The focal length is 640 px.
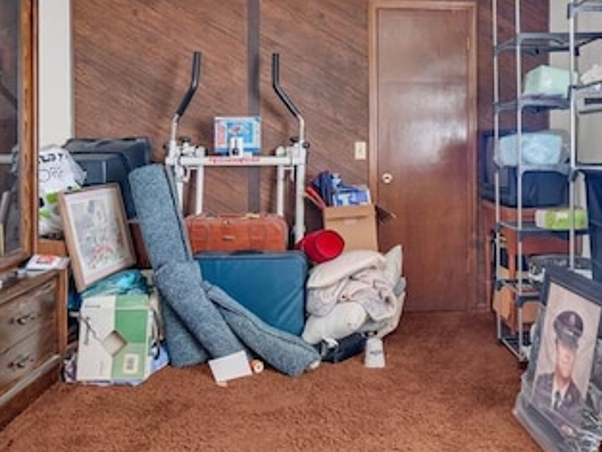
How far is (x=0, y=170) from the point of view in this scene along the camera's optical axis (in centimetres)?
269

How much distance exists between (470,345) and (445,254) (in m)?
0.75

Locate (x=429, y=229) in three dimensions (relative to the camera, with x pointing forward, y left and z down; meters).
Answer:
(3.94, -0.81, 0.02)

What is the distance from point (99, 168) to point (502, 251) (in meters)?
2.23

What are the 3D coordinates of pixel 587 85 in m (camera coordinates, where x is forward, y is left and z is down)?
(2.29, -1.07, -0.53)

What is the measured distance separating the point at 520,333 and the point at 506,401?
0.47 meters

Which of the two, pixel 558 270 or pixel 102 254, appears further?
pixel 102 254

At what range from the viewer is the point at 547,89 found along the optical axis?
9.18ft

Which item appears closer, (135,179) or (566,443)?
(566,443)

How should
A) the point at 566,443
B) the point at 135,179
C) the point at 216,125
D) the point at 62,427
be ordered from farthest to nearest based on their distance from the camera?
the point at 216,125, the point at 135,179, the point at 62,427, the point at 566,443

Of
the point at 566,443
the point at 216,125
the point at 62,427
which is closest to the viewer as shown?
the point at 566,443

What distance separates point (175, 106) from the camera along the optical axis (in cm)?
394

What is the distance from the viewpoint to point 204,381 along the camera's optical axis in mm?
2930

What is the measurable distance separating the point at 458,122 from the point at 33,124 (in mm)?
2389

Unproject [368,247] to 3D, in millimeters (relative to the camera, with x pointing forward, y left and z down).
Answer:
(3618, -388, 116)

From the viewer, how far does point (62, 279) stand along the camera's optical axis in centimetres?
295

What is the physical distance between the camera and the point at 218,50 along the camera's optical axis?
153 inches

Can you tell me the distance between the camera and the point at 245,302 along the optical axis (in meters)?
3.29

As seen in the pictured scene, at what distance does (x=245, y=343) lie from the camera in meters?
3.11

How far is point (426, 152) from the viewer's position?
3908mm

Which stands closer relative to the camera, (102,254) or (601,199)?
(601,199)

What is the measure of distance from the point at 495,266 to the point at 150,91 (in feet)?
7.55

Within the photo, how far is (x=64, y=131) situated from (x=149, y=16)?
2.81 feet
